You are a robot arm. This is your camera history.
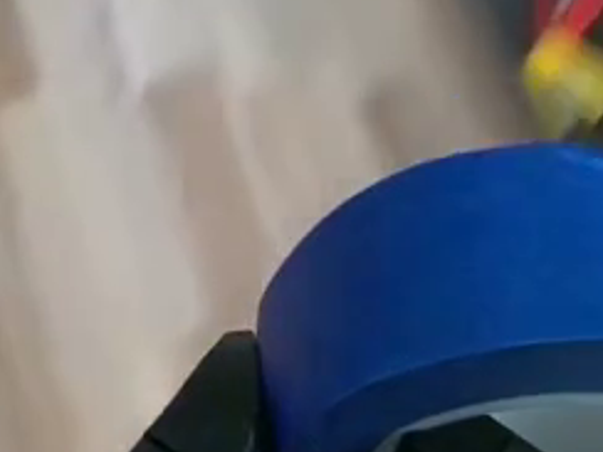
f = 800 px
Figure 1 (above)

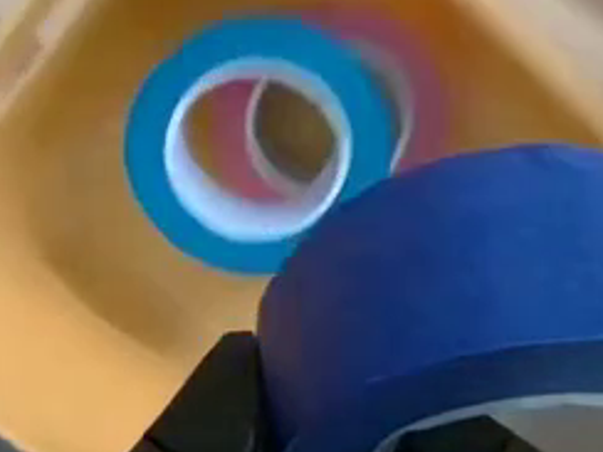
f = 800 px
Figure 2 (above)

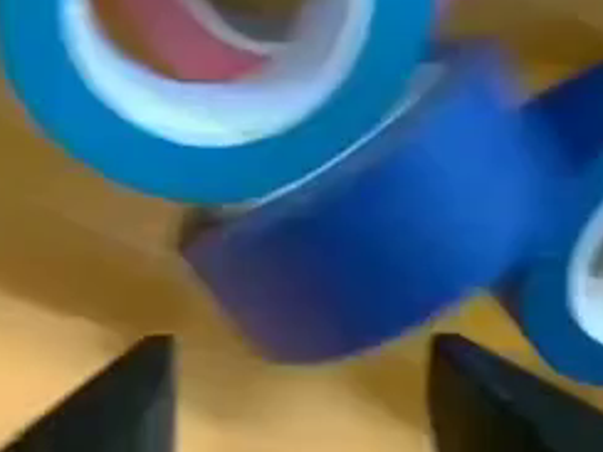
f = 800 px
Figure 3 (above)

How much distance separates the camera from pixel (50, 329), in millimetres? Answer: Looks like 159 mm.
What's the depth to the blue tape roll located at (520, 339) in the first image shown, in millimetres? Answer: About 74 mm.
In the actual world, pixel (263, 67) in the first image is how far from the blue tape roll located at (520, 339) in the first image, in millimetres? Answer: Somewhere around 312 mm.
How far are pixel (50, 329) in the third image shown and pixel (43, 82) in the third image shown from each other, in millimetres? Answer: ~69 mm
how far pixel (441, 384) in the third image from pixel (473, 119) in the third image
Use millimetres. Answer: Approximately 42 mm.
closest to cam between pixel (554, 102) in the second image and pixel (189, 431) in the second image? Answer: Pixel (189, 431) in the second image is nearer.
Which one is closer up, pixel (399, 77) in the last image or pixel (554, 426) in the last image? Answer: Going with pixel (554, 426) in the last image.
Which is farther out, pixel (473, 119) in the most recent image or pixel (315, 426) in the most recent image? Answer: My answer is pixel (315, 426) in the most recent image.
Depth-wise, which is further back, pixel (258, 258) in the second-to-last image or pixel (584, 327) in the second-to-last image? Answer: Pixel (258, 258) in the second-to-last image is the more distant one.
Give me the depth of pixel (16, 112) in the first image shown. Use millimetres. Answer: It's about 381 mm away.
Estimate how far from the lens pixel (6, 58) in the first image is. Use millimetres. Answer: Around 387 mm.
